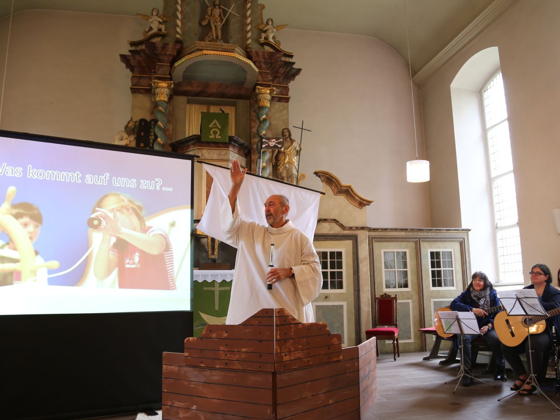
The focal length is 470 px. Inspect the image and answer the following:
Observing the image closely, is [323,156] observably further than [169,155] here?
Yes

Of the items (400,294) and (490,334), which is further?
(400,294)

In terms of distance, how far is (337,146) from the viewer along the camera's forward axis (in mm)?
10893

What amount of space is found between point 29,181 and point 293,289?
2.45 m

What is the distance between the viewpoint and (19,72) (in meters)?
9.81

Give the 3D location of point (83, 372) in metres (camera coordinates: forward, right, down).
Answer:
(4.03, -1.69, 1.40)

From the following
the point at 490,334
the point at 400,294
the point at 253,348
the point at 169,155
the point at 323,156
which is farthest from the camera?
the point at 323,156

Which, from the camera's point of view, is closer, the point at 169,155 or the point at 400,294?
the point at 169,155

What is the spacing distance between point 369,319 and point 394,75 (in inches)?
247

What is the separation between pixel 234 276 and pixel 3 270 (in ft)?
6.23

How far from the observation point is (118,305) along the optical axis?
4255mm

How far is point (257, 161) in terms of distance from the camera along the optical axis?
9.06 m

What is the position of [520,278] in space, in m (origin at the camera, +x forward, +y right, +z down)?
(9.54, 4.84, 1.38)

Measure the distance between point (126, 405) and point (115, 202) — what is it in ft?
5.99

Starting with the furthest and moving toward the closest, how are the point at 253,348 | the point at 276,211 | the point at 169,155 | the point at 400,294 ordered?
the point at 400,294, the point at 169,155, the point at 276,211, the point at 253,348

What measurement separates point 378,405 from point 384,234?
5.10 m

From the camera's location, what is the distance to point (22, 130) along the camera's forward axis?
960 cm

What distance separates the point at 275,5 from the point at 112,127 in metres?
4.50

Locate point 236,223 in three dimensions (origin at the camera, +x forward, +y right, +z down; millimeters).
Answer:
(3798, -352, 106)

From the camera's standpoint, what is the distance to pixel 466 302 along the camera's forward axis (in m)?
6.14

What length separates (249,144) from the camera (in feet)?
31.6

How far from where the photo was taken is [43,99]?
385 inches

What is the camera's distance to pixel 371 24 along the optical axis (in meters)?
11.3
